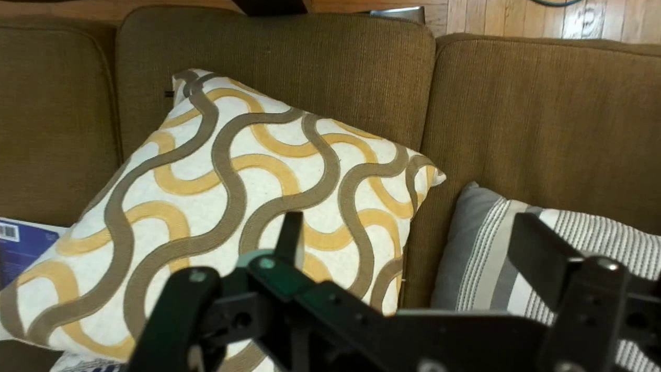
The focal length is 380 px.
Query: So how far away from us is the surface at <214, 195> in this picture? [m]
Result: 0.432
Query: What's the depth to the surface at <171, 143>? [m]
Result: 0.476
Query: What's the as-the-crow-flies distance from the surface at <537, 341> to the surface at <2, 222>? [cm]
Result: 89.1
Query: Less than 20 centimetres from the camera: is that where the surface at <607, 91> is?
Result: no
